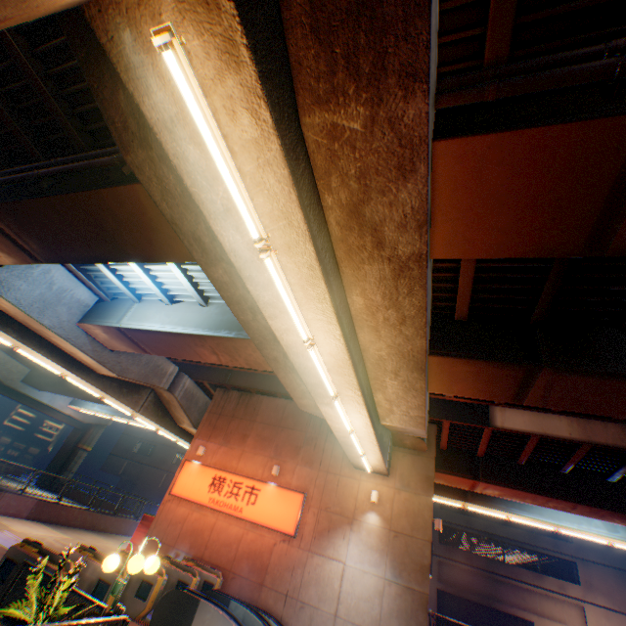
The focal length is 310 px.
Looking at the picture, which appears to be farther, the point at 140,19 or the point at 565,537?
the point at 565,537

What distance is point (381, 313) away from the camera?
601 centimetres

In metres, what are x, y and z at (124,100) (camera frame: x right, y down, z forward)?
(-2.55, -2.88, 4.24)

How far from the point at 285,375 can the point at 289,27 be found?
8.03 m

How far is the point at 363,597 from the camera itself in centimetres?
1123

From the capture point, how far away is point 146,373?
16609 millimetres

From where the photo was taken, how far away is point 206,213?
14.3 feet

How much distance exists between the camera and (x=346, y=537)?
12477 mm

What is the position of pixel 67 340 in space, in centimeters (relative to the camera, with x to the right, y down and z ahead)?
(-1018, 116, 1301)

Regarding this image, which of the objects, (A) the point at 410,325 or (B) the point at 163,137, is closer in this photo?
(B) the point at 163,137

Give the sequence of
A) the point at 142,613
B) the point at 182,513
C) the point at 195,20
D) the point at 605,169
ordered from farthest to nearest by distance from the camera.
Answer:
1. the point at 182,513
2. the point at 142,613
3. the point at 605,169
4. the point at 195,20

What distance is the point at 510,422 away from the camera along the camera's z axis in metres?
13.6

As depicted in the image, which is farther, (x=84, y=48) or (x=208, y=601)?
(x=208, y=601)

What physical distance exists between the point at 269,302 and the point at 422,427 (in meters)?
7.11

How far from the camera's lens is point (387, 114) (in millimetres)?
3369

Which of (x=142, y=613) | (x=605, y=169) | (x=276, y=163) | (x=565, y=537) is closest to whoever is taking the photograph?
(x=276, y=163)

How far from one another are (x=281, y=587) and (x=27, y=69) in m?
17.2

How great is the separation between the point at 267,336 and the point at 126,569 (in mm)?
7418

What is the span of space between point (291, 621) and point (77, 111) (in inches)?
668

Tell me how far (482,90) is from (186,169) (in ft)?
12.9

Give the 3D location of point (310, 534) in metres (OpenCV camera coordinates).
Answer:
(-0.10, 9.10, 12.86)

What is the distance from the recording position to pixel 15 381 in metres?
29.2

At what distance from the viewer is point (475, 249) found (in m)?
5.33
